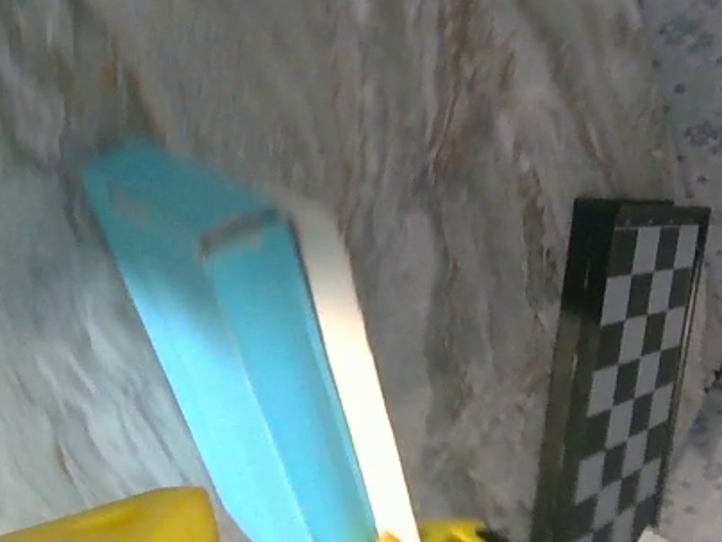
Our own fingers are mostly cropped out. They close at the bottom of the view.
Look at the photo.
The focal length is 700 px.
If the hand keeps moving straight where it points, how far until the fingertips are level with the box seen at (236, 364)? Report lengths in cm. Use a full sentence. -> Measured along the approach axis, the fingertips are short of the box seen at (236, 364) by 11.7 cm.
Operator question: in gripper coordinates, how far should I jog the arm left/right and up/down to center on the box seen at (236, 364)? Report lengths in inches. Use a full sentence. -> The gripper should go 3.0 in to the left and 2.2 in down.
